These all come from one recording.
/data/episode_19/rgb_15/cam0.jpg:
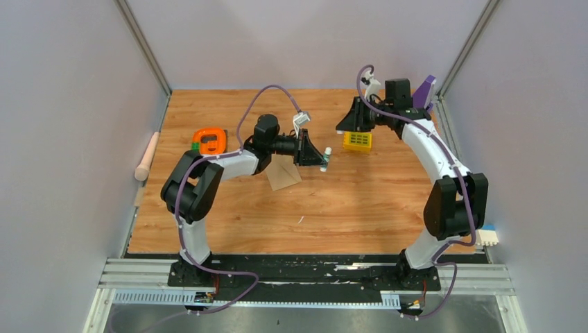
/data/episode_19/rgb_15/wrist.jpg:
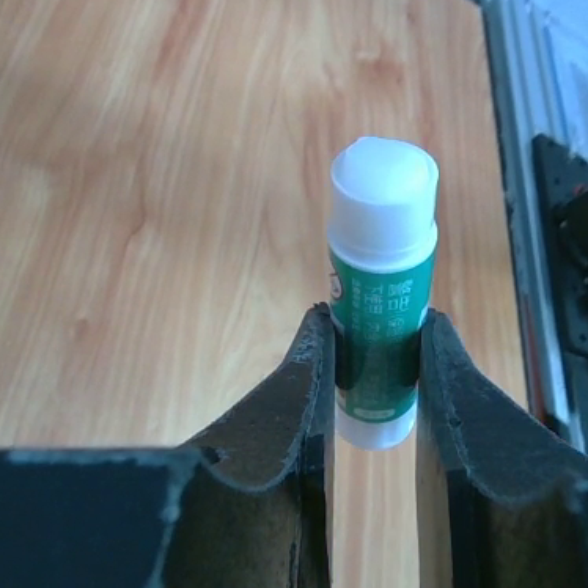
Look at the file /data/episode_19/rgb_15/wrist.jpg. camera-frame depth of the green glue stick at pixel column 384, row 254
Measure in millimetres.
Approximately 114 millimeters
